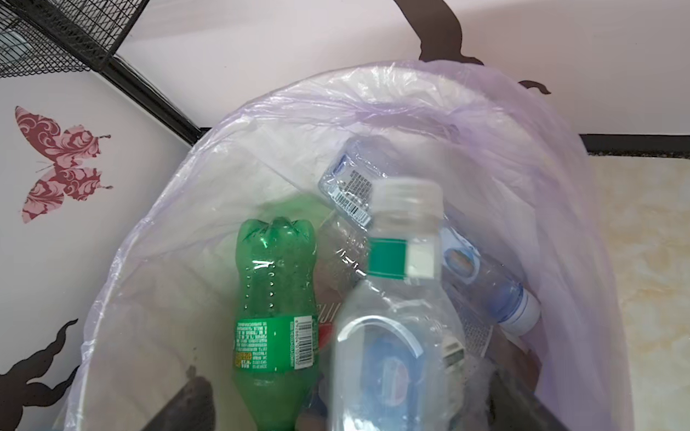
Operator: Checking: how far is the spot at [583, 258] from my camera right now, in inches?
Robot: 5.6 in from the camera.
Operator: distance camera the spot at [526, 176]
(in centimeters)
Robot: Looks like 16.7 cm.
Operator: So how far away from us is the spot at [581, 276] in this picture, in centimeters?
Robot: Looks like 14.4 cm.
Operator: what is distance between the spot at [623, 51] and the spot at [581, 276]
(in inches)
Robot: It's about 13.4 in.
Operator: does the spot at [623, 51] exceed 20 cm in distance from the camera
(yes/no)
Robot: Yes.
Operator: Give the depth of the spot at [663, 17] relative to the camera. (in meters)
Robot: Looks like 0.321 m.
